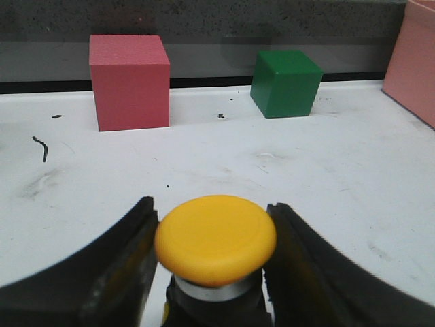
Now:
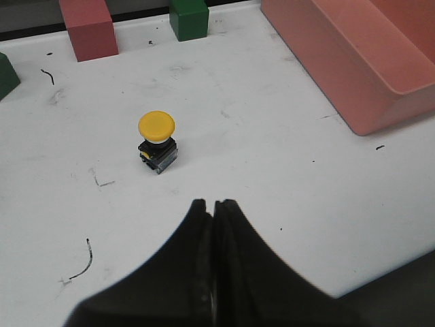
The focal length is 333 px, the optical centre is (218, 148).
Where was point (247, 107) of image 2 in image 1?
[419, 238]
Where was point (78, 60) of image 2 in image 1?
[100, 128]
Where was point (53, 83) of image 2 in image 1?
[44, 159]
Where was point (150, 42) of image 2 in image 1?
[221, 115]
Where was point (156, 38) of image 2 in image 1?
[230, 111]
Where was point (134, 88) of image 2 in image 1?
[189, 180]
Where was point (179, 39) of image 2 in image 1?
[267, 115]
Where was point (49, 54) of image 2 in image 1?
[57, 116]
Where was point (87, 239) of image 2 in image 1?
out of view
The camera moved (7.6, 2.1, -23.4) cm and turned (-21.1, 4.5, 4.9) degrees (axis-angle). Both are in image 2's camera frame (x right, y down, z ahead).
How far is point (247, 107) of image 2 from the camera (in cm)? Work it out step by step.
Same point in image 1: (419, 238)
Lens distortion: small
Corrected for the turn = (419, 238) rotated by (21.1, -4.5, -4.9) degrees = (383, 97)
Parallax in x = 383 - 247 = 136 px
Pixels from centre = 383 - 218 = 165 px
Depth = (focal length * move right - pixels from centre * move ahead) / parallax = (333 * 7.6 - 165 * (-23.4)) / 136 = (2530.8 - (-3861)) / 136 = 6391.8 / 136 = 47.0 cm
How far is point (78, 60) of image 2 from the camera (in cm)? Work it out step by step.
Same point in image 1: (100, 128)
Lens distortion: small
Corrected for the turn = (100, 128) rotated by (21.1, -4.5, -4.9) degrees = (50, 6)
Parallax in y = 6 - 60 = -54 px
Pixels from centre = 6 - 148 = -142 px
Depth = (focal length * move down - pixels from centre * move ahead) / parallax = (333 * 2.1 - (-142) * (-23.4)) / (-54) = (699.3 - 3322.8) / (-54) = -2623.5 / (-54) = 48.6 cm
